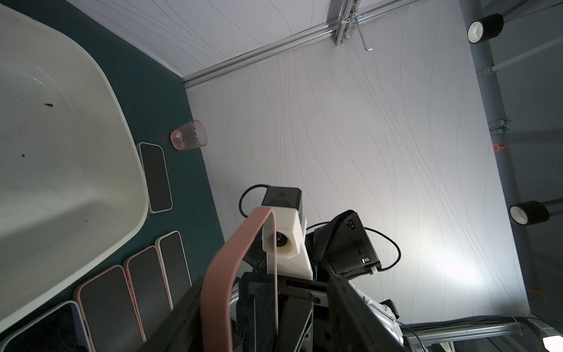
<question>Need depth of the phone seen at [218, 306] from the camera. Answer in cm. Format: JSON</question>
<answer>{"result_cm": 6.8}</answer>
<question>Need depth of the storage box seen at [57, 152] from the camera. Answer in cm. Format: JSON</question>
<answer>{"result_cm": 28.5}</answer>
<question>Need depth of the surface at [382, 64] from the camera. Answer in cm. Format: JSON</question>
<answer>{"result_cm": 69.8}</answer>
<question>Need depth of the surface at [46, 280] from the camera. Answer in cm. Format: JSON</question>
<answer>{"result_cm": 20.9}</answer>
